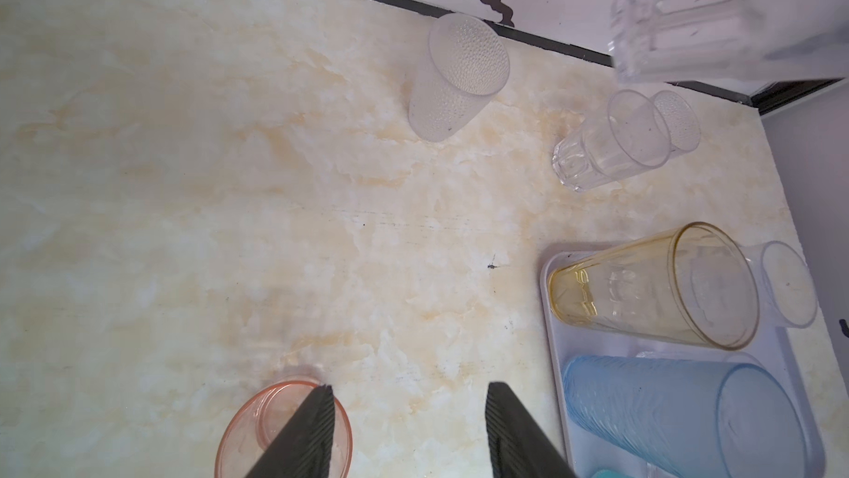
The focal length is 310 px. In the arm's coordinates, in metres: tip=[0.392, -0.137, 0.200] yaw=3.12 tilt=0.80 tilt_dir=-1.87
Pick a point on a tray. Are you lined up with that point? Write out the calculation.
Tray: at (590, 454)
Going straight down, the gripper lands at: (345, 356)
Gap right in the image ≈ 0.244 m
Gap up in the image ≈ -0.093 m
Image right, in the arm's axes = (cos(yaw), sin(yaw)) = (cos(3.12), sin(3.12)) = (-1.000, 0.022)
Image up, in the arm's axes = (-sin(yaw), cos(yaw)) = (-0.022, -1.000)
Move = gap right · image right + gap up · image up = 0.244 · (-1.000, 0.022) + (-0.093) · (-0.022, -1.000) = (-0.242, 0.098) m
Target = tip + move = (0.392, -0.137) + (-0.242, 0.098) = (0.150, -0.039) m
Length of the move = √((-0.242)² + 0.098²) = 0.261 m
Lined up (within 0.02 m)? 0.261 ≥ 0.02, so no
